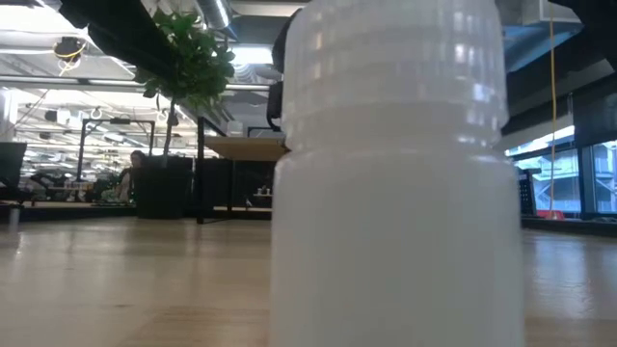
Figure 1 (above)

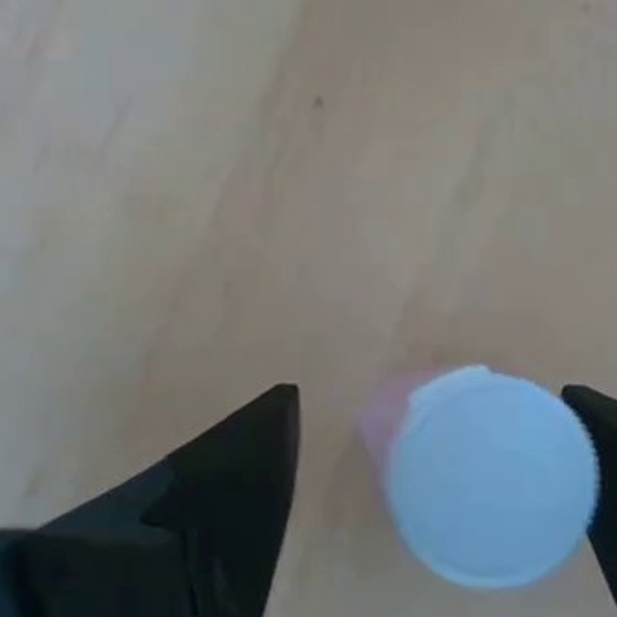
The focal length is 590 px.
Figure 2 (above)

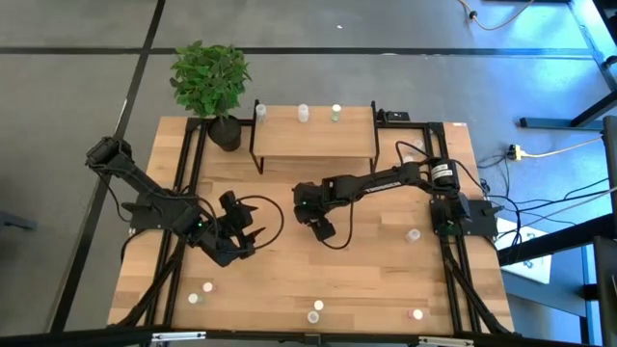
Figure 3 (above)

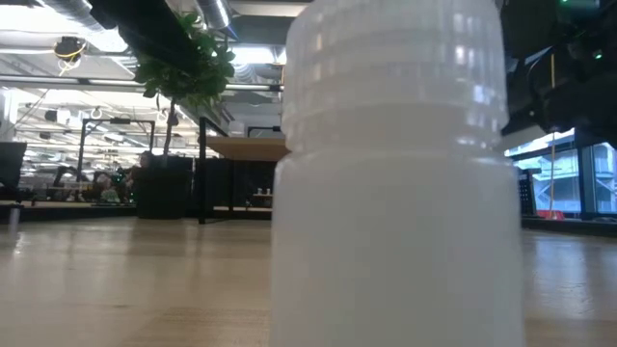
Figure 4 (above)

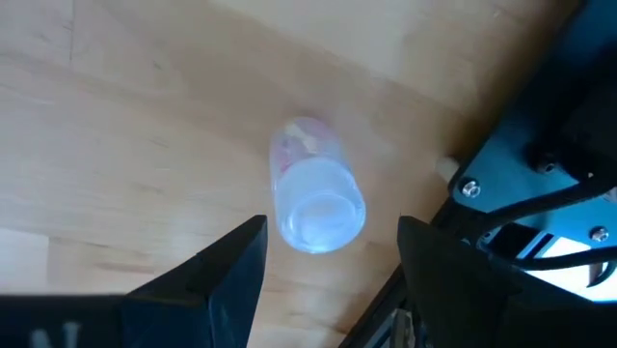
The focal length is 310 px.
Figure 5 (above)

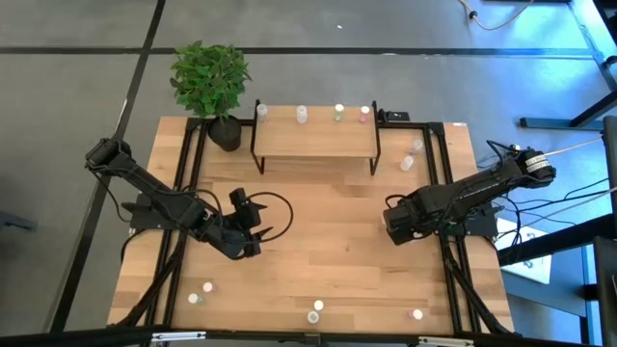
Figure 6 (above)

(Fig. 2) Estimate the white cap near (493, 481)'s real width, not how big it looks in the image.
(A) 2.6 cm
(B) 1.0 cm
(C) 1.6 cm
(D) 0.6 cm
A

